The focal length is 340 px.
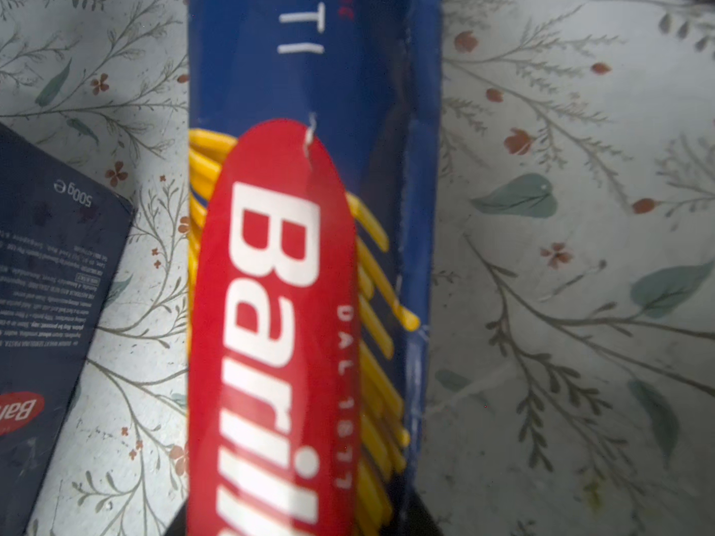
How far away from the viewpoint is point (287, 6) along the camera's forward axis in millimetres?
66

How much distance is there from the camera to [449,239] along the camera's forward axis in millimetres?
158

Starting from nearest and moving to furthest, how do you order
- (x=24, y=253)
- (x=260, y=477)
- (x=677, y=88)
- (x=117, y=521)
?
(x=260, y=477), (x=24, y=253), (x=117, y=521), (x=677, y=88)

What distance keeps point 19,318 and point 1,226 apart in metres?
0.03

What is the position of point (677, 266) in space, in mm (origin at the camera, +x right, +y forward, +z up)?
(119, 151, 1)

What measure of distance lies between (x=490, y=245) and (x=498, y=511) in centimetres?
9.5

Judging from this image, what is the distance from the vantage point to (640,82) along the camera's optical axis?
0.552ft

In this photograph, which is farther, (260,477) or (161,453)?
(161,453)

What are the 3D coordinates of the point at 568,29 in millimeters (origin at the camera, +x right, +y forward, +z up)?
(95, 176, 103)

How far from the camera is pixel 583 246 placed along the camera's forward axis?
154 millimetres

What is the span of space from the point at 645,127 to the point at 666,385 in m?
0.10

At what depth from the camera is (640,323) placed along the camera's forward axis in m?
0.15

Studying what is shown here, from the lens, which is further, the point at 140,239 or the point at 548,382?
the point at 140,239

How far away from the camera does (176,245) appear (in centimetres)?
16.3

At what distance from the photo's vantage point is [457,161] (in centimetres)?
16.5

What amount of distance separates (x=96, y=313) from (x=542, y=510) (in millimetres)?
206

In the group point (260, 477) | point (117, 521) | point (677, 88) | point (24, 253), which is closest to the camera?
point (260, 477)

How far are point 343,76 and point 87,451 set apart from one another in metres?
0.19

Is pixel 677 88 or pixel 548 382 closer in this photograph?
pixel 548 382

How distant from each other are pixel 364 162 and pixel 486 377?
111mm

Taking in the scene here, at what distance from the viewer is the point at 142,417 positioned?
146 mm

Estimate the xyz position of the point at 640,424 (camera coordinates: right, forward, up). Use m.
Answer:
(0.099, 0.140, -0.053)

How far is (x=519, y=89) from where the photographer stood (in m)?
0.17
